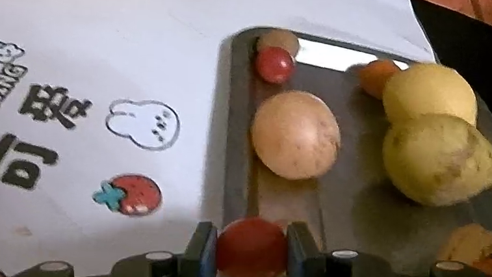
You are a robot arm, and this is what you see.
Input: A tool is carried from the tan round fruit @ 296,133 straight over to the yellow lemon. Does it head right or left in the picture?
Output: Right.
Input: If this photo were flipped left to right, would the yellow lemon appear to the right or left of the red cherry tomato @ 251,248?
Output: Left.
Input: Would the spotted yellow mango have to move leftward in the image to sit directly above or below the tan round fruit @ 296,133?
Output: Yes.
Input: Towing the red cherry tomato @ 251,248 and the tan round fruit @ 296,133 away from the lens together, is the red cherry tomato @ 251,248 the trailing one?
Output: Yes.
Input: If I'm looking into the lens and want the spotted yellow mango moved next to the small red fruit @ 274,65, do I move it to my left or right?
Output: Right.
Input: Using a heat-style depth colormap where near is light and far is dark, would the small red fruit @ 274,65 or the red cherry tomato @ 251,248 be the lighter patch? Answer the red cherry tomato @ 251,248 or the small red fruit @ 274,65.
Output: The red cherry tomato.
